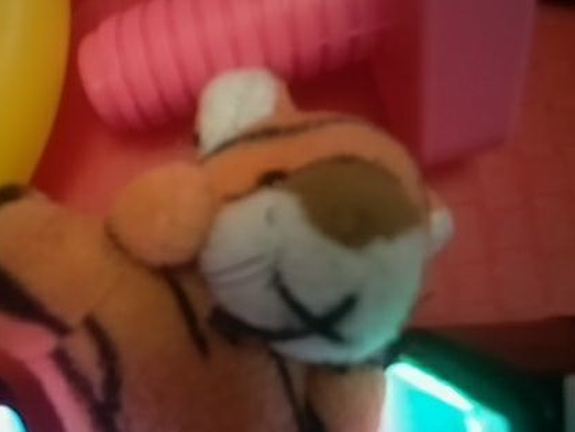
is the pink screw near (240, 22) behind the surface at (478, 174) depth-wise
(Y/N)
N

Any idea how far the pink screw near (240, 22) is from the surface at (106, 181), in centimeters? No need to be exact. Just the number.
3

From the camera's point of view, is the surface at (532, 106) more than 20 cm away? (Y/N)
N

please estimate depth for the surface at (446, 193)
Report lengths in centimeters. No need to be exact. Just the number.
8

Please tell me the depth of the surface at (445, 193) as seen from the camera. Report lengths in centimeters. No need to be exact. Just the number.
8

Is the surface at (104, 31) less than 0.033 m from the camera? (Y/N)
N

